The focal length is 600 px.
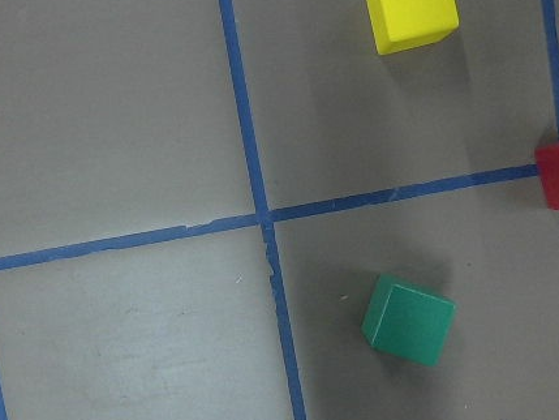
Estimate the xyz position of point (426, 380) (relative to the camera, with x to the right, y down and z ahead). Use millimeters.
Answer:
(119, 137, 489)

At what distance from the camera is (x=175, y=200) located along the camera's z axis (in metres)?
0.474

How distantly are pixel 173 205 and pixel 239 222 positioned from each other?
5.3 centimetres

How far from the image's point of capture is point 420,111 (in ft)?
1.556

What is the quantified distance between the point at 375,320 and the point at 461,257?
0.306 feet

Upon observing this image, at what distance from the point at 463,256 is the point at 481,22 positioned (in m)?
0.181

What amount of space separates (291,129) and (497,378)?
0.260 metres

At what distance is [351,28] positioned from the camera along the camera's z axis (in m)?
0.469

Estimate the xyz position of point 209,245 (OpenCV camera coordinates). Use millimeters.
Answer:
(-56, 29, 477)

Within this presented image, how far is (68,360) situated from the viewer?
1.578 feet

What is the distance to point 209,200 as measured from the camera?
475 millimetres

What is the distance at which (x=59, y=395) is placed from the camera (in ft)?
1.583

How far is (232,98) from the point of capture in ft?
1.543

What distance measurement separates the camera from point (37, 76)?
465 millimetres

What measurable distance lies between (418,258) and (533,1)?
0.709ft

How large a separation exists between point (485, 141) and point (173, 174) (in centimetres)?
24.5

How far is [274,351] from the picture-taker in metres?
0.485

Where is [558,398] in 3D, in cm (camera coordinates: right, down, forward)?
(22.6, 15.3, 49.2)
